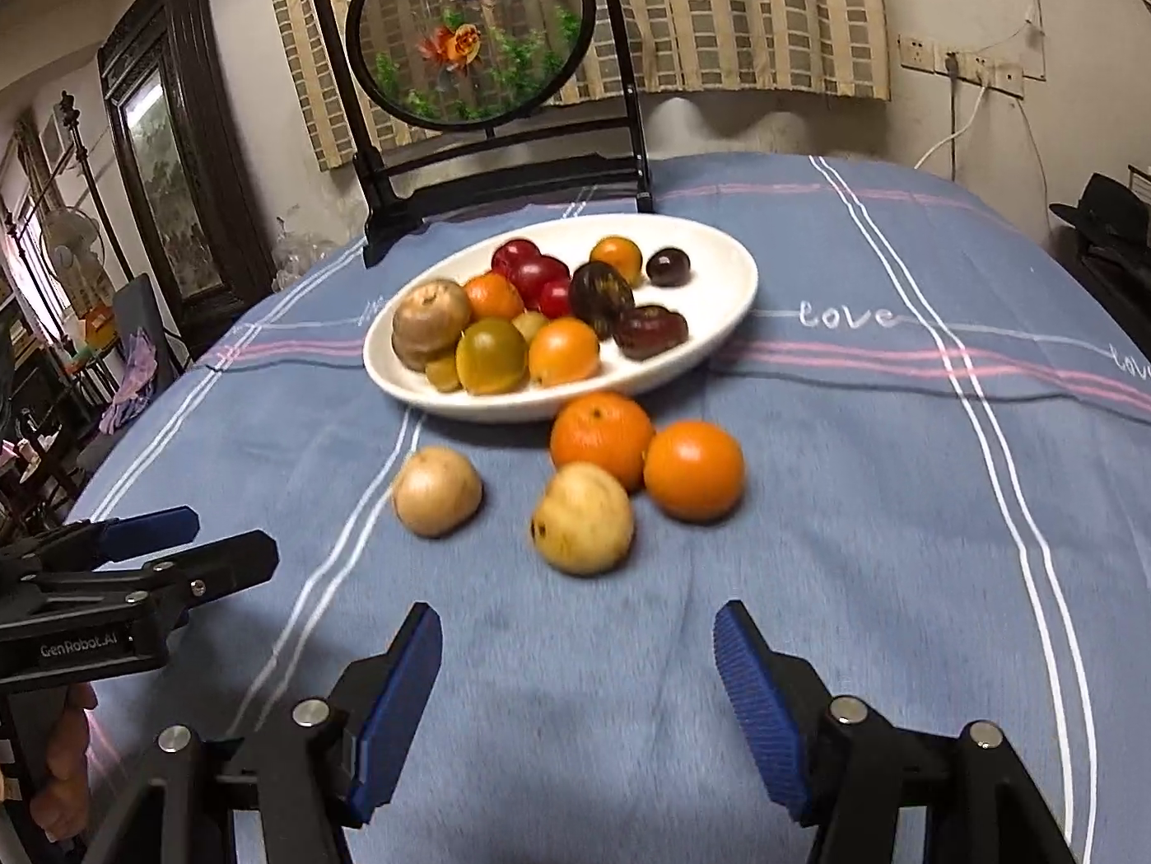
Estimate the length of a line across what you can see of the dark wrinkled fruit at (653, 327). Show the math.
Actual size ≈ 3.8 cm
Edges: (617, 344), (682, 315)
Apparent size = √((682 − 617)² + (344 − 315)²) = 71 px
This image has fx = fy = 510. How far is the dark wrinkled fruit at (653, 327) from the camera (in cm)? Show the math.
Distance = focal length × actual size / apparent size = 510 × 3.8 / 71 = 27.3 cm
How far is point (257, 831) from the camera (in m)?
0.124
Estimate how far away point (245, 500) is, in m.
0.264
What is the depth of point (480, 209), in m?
0.594
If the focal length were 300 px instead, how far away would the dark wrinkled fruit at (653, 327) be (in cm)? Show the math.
Distance = focal length × actual size / apparent size = 300 × 3.8 / 71 = 16.1 cm
